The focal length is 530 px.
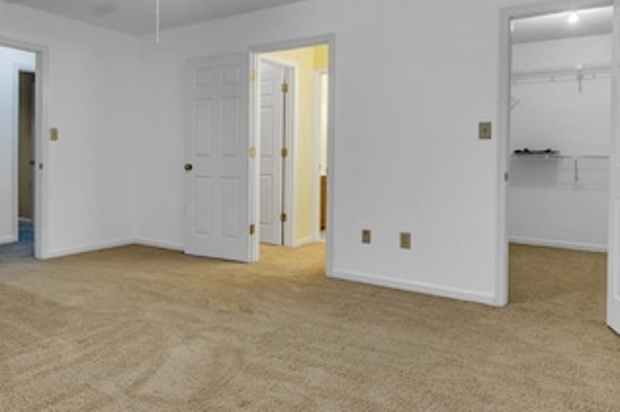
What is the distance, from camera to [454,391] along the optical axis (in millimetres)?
2568

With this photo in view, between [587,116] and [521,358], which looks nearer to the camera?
[521,358]

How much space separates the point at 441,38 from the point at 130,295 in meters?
2.95

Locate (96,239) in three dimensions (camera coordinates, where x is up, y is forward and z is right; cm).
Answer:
(-35, 530, -226)

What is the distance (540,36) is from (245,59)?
366 cm

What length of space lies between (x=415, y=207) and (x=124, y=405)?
2731mm

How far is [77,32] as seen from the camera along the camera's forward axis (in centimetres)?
485

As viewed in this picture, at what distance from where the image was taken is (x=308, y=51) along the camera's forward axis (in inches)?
240

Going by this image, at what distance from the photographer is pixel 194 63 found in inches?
203

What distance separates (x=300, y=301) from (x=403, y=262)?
95cm

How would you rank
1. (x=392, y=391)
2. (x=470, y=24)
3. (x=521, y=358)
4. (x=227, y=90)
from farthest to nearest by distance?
(x=227, y=90) > (x=470, y=24) > (x=521, y=358) > (x=392, y=391)

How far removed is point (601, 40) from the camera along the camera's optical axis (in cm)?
652

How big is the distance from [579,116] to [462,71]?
3420 millimetres

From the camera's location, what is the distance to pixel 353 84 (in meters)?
4.39

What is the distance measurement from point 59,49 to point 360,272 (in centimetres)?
347

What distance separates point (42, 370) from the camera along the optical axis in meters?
2.39

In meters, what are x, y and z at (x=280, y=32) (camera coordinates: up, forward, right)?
(1.58, 4.68, -0.28)

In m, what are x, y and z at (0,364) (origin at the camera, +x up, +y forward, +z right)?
(-0.77, 2.42, -1.51)

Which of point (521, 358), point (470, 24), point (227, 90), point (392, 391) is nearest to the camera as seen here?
point (392, 391)

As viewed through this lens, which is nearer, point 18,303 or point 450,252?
point 18,303

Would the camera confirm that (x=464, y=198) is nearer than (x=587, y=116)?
Yes

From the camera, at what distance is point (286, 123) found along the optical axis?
19.3ft

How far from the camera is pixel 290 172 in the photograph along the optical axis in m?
5.90
